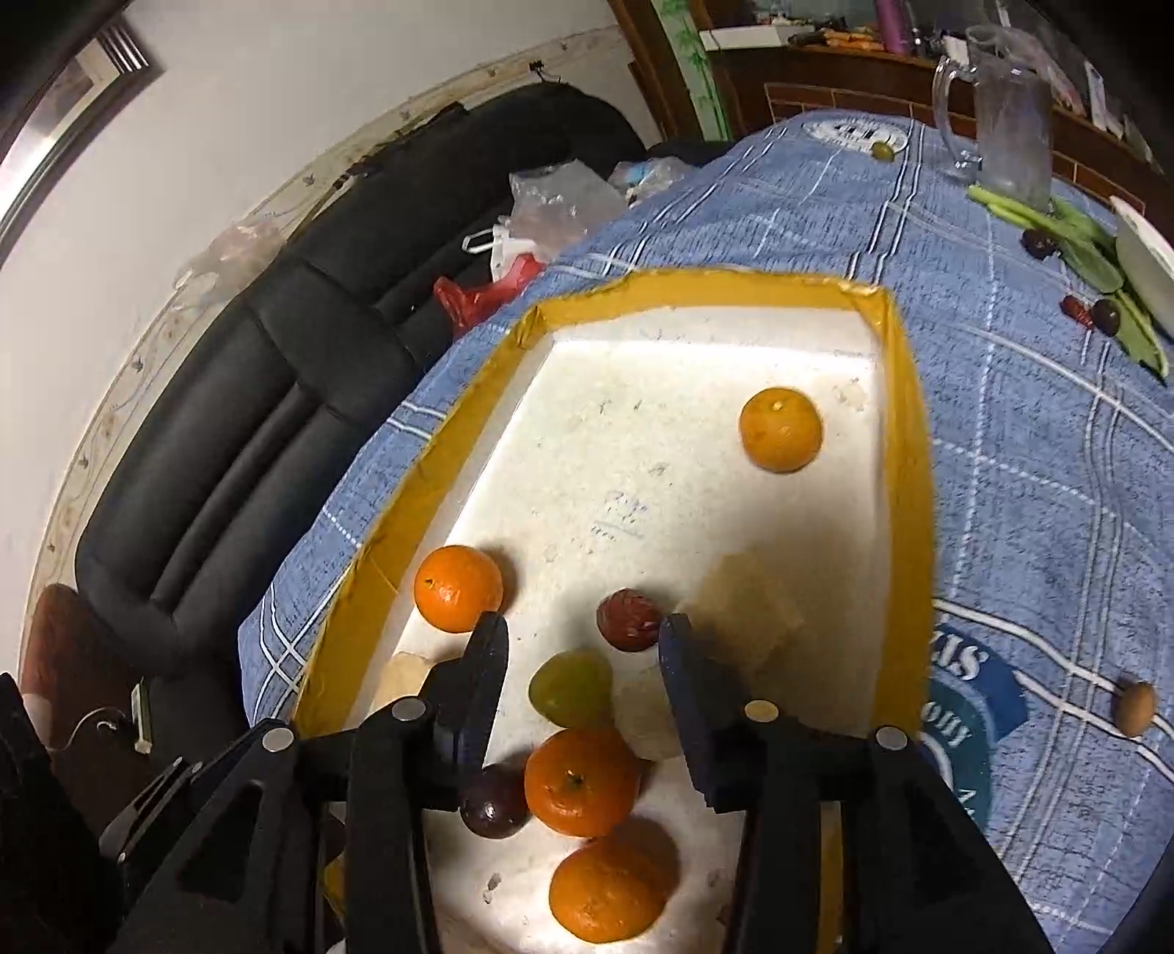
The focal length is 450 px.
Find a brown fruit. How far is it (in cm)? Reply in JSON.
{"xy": [625, 617], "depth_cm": 14.6}
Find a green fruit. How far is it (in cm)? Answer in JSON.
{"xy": [572, 684], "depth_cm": 13.6}
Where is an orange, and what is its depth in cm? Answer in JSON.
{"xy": [458, 581], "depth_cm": 16.0}
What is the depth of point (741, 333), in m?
0.19
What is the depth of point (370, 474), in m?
0.25
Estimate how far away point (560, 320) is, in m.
0.24
